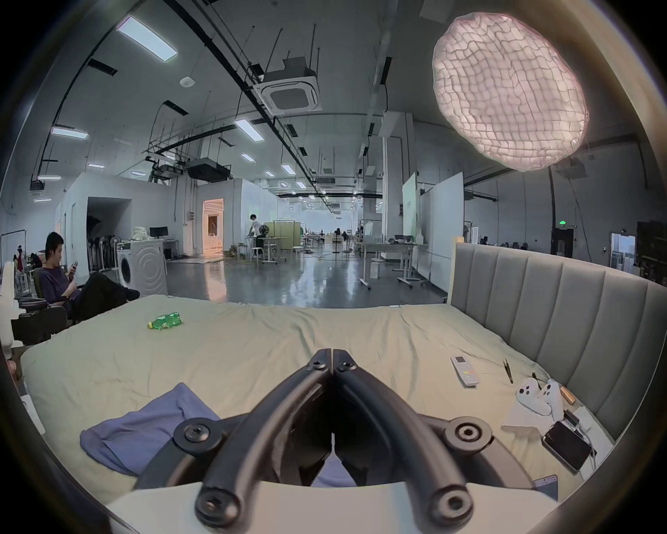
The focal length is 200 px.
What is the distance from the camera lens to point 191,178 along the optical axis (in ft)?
19.555

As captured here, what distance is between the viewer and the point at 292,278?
3908 mm

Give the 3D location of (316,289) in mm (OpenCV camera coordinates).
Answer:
(-279, 355, 3191)

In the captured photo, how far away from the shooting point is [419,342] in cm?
64.2

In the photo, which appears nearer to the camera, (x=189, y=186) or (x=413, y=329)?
(x=413, y=329)

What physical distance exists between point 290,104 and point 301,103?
0.187 m

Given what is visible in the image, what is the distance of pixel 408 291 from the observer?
3.006 meters

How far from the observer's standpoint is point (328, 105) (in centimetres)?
479.4

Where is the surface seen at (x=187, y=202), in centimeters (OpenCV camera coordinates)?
(-561.2, -246.3, 593.3)

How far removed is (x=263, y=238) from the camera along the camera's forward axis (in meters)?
5.824

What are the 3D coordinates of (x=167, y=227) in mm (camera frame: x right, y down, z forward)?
(-6398, -1546, 5751)

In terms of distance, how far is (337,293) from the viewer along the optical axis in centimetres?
296.9

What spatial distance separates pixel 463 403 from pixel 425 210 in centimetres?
391.0

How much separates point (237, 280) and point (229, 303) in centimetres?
293.7

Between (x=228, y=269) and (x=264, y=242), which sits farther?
(x=264, y=242)

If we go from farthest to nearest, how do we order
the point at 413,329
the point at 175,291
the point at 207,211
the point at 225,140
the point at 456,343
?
the point at 207,211 > the point at 225,140 > the point at 175,291 > the point at 413,329 > the point at 456,343

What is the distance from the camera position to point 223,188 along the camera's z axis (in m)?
6.476

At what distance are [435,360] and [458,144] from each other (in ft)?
28.354

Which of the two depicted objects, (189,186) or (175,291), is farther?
(189,186)

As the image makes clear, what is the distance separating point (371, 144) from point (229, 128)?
4.804 meters

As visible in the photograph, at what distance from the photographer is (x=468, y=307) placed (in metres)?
0.805

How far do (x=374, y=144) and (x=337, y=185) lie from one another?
2225mm

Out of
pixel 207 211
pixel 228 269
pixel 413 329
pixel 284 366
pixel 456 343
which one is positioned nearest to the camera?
pixel 284 366
